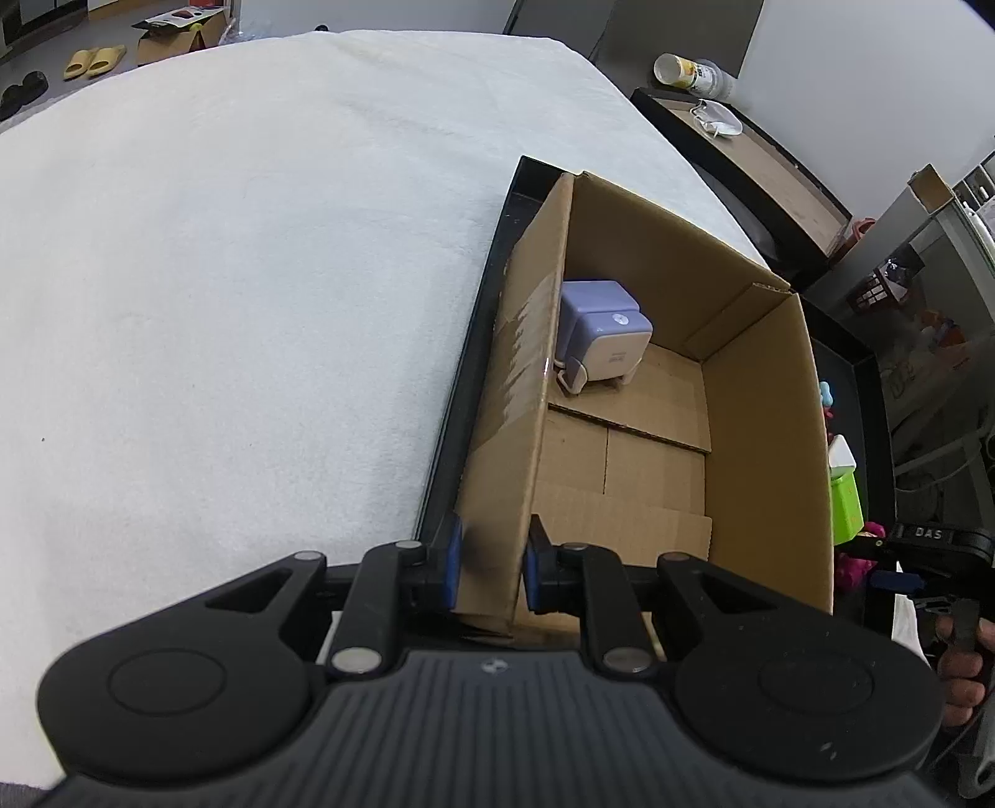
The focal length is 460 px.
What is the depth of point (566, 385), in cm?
24.4
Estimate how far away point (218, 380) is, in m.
0.20
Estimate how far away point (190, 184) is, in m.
0.24
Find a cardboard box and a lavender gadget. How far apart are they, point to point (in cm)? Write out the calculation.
Cardboard box: at (653, 436), depth ≈ 25.4 cm
Lavender gadget: at (601, 336), depth ≈ 21.8 cm
Offset across the image ≈ 6.4 cm
Depth offset = 25.4 − 21.8 = 3.6 cm
Straight-line distance = √(offset across the image² + depth offset²) = √(6.4² + 3.6²) = 7.3 cm
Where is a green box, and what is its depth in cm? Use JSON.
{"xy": [847, 505], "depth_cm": 24.9}
